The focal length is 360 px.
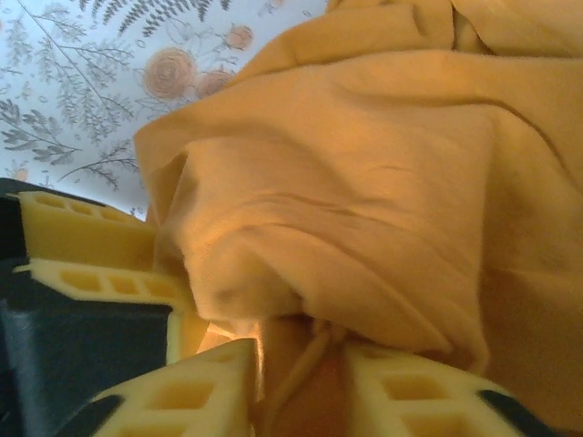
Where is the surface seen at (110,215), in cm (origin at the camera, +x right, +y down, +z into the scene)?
(-7.9, -0.1, 15.1)

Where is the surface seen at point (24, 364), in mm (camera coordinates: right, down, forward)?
(-58, 31, 75)

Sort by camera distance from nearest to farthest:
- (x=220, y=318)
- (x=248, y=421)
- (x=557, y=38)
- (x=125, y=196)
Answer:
(x=248, y=421) → (x=220, y=318) → (x=557, y=38) → (x=125, y=196)

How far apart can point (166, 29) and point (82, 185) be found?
0.131m

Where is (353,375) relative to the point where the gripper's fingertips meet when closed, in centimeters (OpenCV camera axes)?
(1.1, -0.3, -2.0)

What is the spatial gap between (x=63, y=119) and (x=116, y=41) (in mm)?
72

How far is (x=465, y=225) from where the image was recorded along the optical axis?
0.352 ft

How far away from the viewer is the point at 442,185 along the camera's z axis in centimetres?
11.0

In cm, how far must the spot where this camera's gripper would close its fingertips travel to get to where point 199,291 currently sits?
3.6

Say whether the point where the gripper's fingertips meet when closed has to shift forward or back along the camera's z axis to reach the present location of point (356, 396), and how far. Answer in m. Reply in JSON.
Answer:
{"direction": "back", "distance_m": 0.022}

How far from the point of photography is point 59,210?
132 millimetres

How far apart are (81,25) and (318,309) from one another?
0.310 m

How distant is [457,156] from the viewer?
4.57 inches

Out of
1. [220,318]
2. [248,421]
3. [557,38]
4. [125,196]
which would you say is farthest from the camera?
[125,196]

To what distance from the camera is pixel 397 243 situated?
0.322 feet

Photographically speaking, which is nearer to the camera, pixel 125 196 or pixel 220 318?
pixel 220 318

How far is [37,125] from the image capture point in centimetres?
27.2

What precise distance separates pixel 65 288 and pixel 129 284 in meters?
0.019

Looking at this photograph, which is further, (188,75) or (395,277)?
(188,75)

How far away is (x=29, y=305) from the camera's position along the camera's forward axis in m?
0.076

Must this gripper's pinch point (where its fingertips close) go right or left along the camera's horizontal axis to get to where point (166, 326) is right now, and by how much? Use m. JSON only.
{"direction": "left", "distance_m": 0.035}

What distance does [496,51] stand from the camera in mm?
210

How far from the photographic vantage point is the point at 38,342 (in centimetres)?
7.5

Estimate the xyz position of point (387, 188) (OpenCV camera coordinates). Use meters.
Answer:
(0.028, -0.009, 0.108)

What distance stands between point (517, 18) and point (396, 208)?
6.94 inches

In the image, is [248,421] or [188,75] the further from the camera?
[188,75]

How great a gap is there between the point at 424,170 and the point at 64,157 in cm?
26.4
